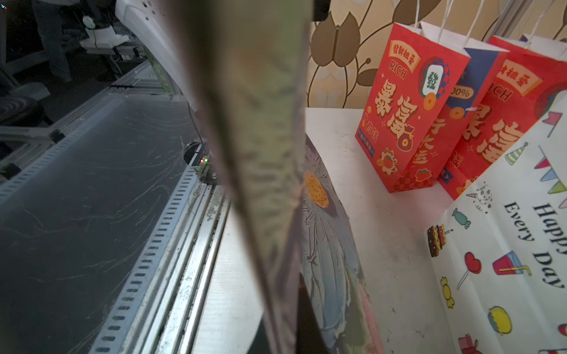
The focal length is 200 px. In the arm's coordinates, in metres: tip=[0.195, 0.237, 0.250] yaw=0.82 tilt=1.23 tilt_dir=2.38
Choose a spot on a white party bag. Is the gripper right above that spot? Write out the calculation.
White party bag: pixel (505, 245)
Where the gripper would land: (284, 346)
Gap right in the image ≈ 0.234 m
Gap up in the image ≈ 0.067 m
Image right, in the arm's axes = (cos(yaw), sin(yaw)) = (cos(0.82), sin(0.82)) = (0.682, 0.731)
Image up, in the arm's axes = (-sin(yaw), cos(yaw)) = (-0.731, 0.682)
Move = gap right × image right + gap up × image up = 0.234 × (0.682, 0.731) + 0.067 × (-0.731, 0.682) = (0.111, 0.217) m
New position = tip + move = (0.195, 0.237) + (0.111, 0.217) = (0.306, 0.454) m
Distance to move = √(0.111² + 0.217²) = 0.244 m
Lined up (within 0.02 m)? 0.244 ≥ 0.02, so no
